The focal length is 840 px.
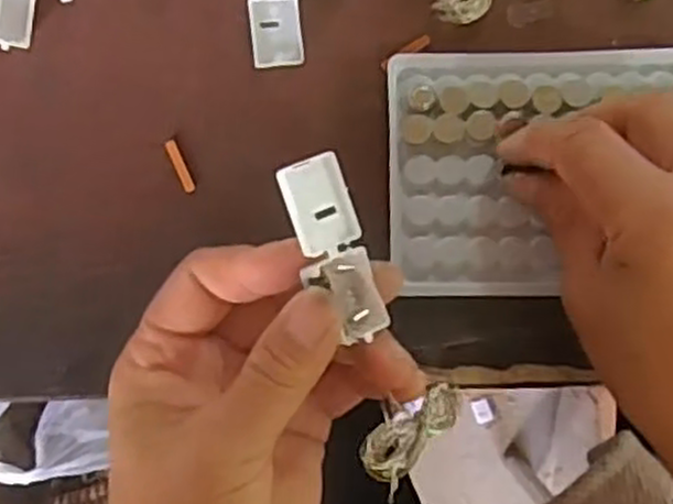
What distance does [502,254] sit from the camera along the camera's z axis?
325mm

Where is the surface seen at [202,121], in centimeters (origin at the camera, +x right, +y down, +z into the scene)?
(-5.4, -5.3, 33.5)

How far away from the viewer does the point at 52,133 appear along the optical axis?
339 mm

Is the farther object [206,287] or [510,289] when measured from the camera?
[510,289]

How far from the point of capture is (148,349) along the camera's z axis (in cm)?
26.6

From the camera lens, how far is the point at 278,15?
1.087ft

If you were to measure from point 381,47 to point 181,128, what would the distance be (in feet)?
0.28

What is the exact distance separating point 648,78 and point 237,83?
0.16 metres

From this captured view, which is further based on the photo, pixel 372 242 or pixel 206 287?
pixel 372 242

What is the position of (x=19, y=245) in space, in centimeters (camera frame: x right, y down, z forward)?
(-12.9, -0.3, 33.6)

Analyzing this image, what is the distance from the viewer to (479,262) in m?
0.33

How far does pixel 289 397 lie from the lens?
9.65 inches

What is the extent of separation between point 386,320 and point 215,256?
0.06 m

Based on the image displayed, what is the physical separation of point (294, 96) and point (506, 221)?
0.10 meters

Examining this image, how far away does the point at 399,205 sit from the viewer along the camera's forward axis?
0.33 meters

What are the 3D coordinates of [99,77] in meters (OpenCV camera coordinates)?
(-0.097, -0.072, 0.339)

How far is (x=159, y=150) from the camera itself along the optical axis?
1.102ft

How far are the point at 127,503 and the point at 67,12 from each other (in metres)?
0.20

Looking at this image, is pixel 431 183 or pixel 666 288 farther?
pixel 431 183

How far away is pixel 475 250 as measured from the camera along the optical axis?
325 millimetres

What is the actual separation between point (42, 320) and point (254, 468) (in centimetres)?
13.4
